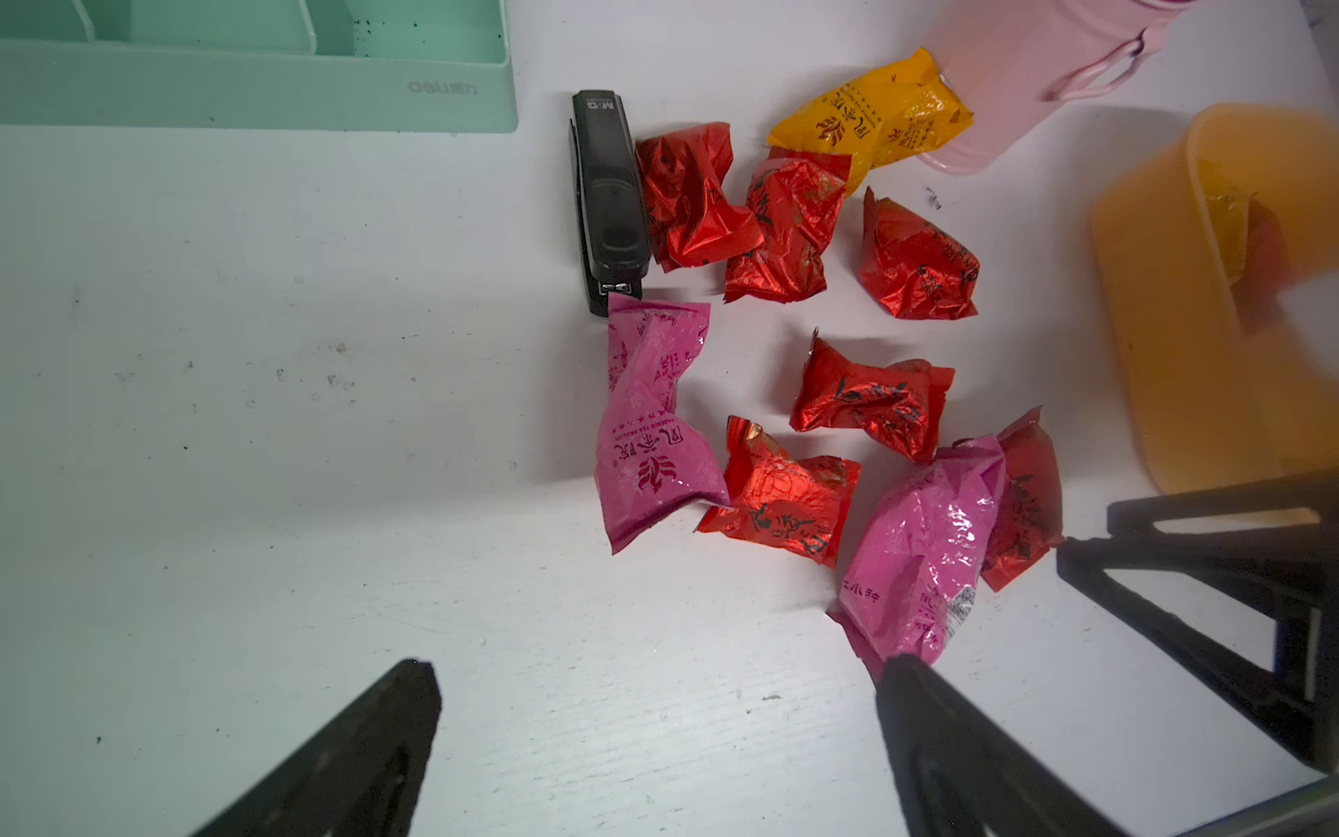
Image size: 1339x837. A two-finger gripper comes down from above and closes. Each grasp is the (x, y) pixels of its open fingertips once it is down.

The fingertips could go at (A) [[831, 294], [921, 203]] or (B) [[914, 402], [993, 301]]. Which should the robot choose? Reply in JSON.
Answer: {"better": "A", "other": "slips"}

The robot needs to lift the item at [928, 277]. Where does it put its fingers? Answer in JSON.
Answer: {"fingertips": [[890, 192], [912, 340]]}

